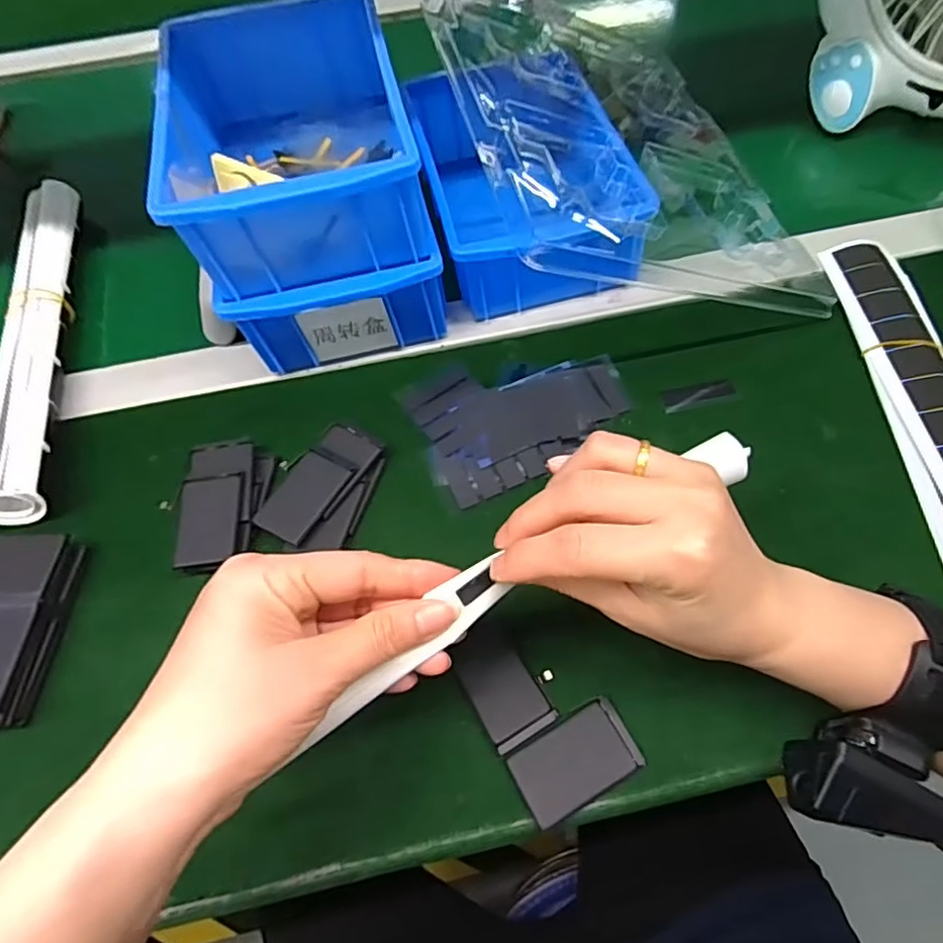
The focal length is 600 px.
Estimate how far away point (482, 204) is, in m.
0.383
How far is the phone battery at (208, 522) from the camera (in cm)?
33.8
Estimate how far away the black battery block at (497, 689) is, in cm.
30.3
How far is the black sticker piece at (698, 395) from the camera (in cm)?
38.4
